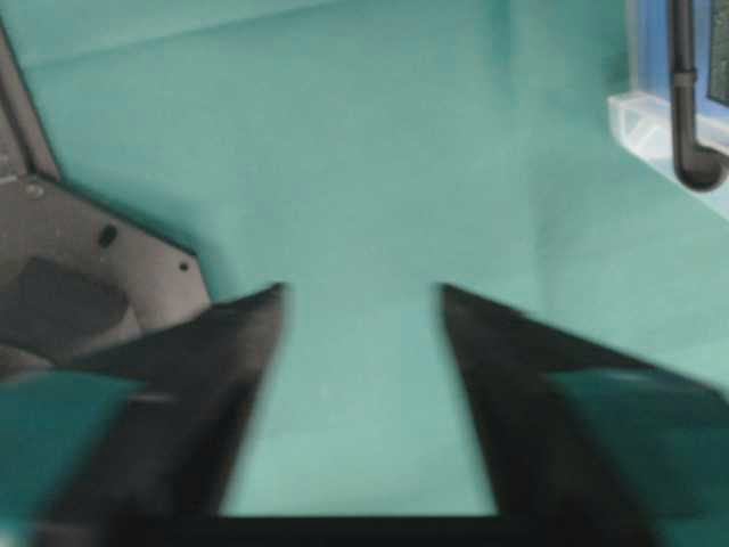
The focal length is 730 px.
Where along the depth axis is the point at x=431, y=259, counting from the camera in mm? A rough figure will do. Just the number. 416
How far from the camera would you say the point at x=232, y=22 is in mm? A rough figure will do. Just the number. 353
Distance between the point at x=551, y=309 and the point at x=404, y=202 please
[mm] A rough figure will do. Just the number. 270
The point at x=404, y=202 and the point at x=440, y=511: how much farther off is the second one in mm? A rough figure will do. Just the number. 97
